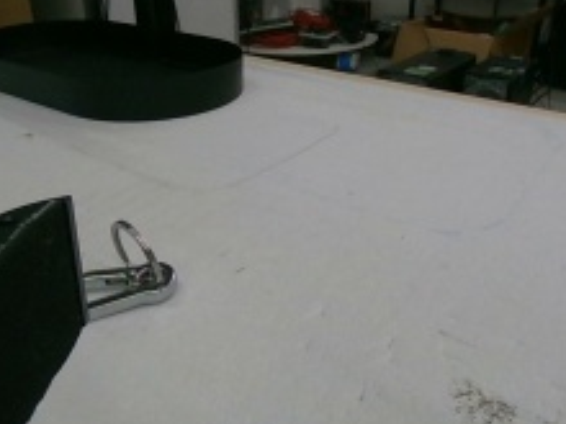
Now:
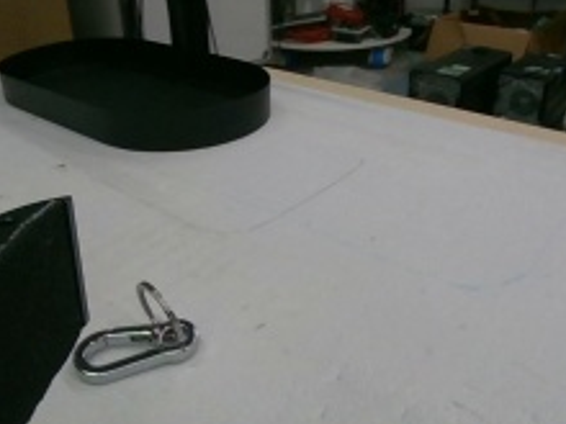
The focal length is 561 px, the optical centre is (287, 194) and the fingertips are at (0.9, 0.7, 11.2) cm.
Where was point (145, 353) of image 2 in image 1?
[120, 294]
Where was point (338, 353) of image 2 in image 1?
[321, 291]
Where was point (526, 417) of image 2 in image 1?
[512, 342]
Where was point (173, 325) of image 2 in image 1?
[151, 266]
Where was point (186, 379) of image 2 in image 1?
[165, 318]
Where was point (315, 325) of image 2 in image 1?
[296, 267]
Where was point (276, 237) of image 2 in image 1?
[253, 193]
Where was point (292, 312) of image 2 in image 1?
[272, 256]
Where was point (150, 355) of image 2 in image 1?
[125, 296]
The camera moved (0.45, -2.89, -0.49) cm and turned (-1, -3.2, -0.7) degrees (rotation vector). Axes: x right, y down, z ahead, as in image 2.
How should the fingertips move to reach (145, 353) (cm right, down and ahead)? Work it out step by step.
Match in image 1: (120, 294)
Lens distortion: small
Corrected for the turn = (120, 294) rotated by (1, 3.2, 0.7) degrees = (153, 281)
Shift in y = 281 - 353 = -72 px
Pixels from centre = 281 - 194 = 87 px
Depth = (focal length * move down - pixels from centre * move ahead) / shift = (561 * (-2.89) - 87 * (-0.49)) / (-72) = (-1621.29 - (-42.63)) / (-72) = -1578.66 / (-72) = 21.9 cm
Right of the camera = (x - centre x) * depth / focal length = (145 - 287) * 21.9 / 561 = -5.5 cm
Down from the camera = (y - centre y) * depth / focal length = (353 - 194) * 21.9 / 561 = 6.2 cm
From the fingertips = (right, down, depth) - fingertips = (-5.5, 6.2, 21.9) - (0.9, 0.7, 11.2) = (-6.4, 5.5, 10.7) cm
Between the fingers? no
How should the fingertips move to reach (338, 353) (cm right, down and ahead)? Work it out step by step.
Match in image 1: (321, 291)
Lens distortion: small
Corrected for the turn = (321, 291) rotated by (1, 3.2, 0.7) degrees = (351, 282)
Shift in y = 282 - 353 = -71 px
Pixels from centre = 282 - 194 = 88 px
Depth = (focal length * move down - pixels from centre * move ahead) / shift = (561 * (-2.89) - 88 * (-0.49)) / (-71) = (-1621.29 - (-43.12)) / (-71) = -1578.17 / (-71) = 22.2 cm
Right of the camera = (x - centre x) * depth / focal length = (338 - 287) * 22.2 / 561 = 2.0 cm
Down from the camera = (y - centre y) * depth / focal length = (353 - 194) * 22.2 / 561 = 6.3 cm
From the fingertips = (right, down, depth) - fingertips = (2.0, 6.3, 22.2) - (0.9, 0.7, 11.2) = (1.1, 5.6, 11.0) cm
Between the fingers? no
